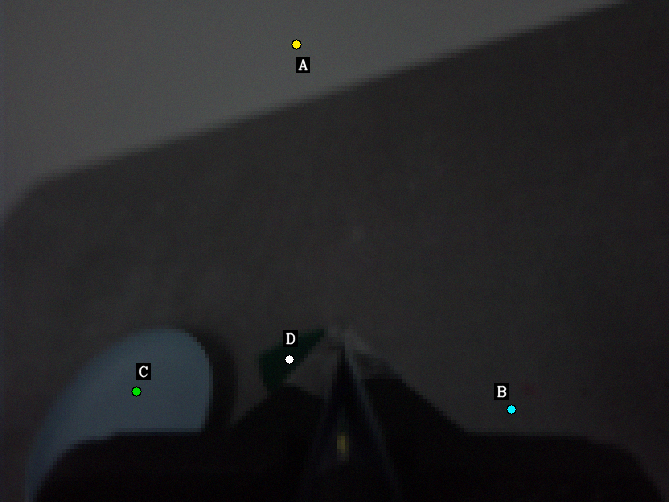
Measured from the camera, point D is 42.9 cm away.
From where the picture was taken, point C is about 49.2 cm away.
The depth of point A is 70.7 cm.
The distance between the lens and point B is 34.5 cm.
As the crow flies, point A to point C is 52.3 cm.
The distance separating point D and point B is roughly 19.2 cm.
